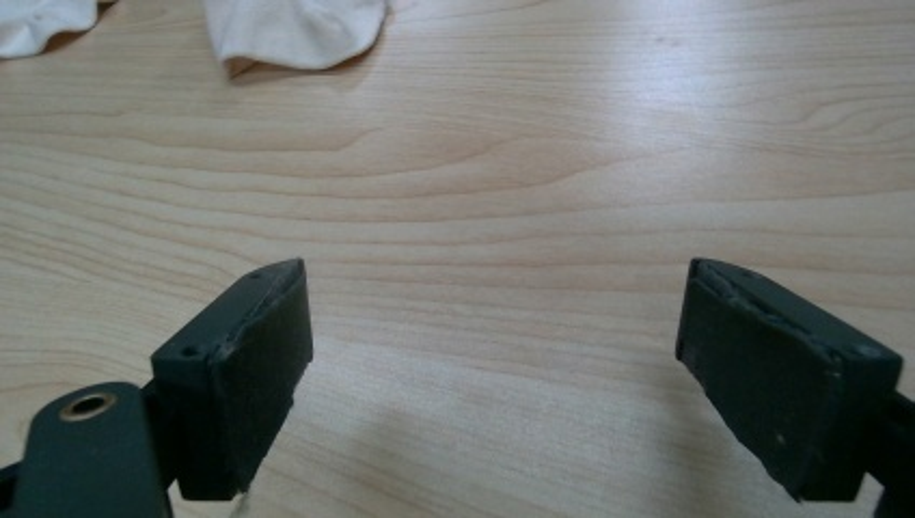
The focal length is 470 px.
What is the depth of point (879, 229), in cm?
12.1
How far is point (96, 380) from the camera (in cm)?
13.3
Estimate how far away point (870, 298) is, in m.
0.111
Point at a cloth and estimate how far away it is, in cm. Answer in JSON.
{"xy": [290, 33], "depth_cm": 21.8}
